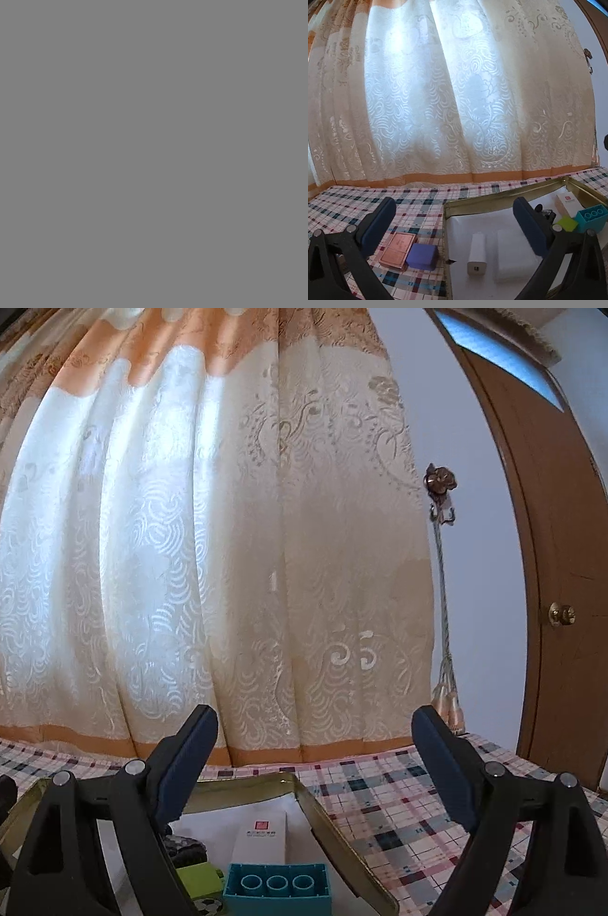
Between the carton @ (261, 837) and the curtain @ (170, 566), the one more in the foreground is the carton.
From where the picture was taken, the spot at (426, 474) is about 47 cm away.
From the viewpoint of this photo, the spot at (119, 661) is 34 cm away.
Of the spot at (130, 517) and the spot at (234, 794), the one in front from the camera's view is the spot at (234, 794).
The depth at the spot at (342, 778) is 32 cm.
The spot at (532, 528) is at a depth of 53 cm.
In this image, the depth of the spot at (379, 799) is roughly 26 cm.
